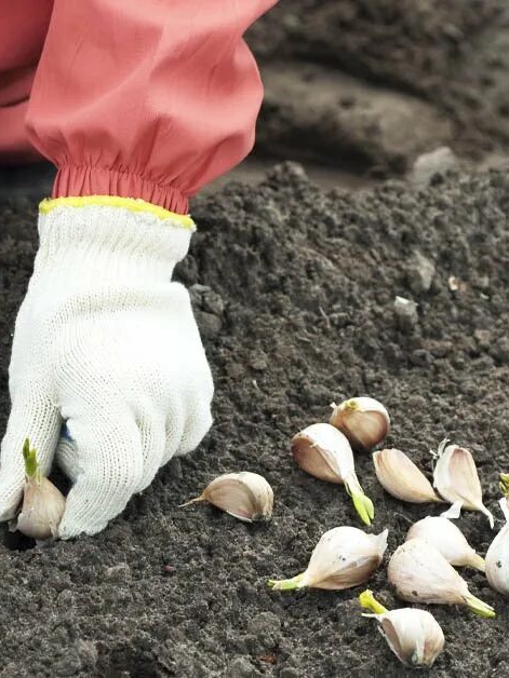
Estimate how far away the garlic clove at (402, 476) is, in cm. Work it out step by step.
Edges: (375, 451), (425, 503)
Real size ≈ 3.5 cm
Size in pixels = √((425 − 375)² + (503 − 451)²) = 72 px
Focal length ≈ 3940 px
Distance = focal length × real size / size in pixels = 3940 × 3.5 / 72 = 191.5 cm
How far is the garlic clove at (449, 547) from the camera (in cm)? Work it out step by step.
Edges: (411, 525), (484, 567)
Real size ≈ 4.0 cm
Size in pixels = √((484 − 411)² + (567 − 525)²) = 84 px
Distance = focal length × real size / size in pixels = 3940 × 4.0 / 84 = 187.6 cm
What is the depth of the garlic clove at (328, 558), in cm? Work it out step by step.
Edges: (268, 584), (388, 530)
Real size ≈ 6.2 cm
Size in pixels = √((388 − 268)² + (584 − 530)²) = 132 px
Distance = focal length × real size / size in pixels = 3940 × 6.2 / 132 = 185.1 cm
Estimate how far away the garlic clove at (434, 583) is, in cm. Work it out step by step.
Edges: (412, 539), (487, 617)
Real size ≈ 5.1 cm
Size in pixels = √((487 − 412)² + (617 − 539)²) = 108 px
Distance = focal length × real size / size in pixels = 3940 × 5.1 / 108 = 186.1 cm
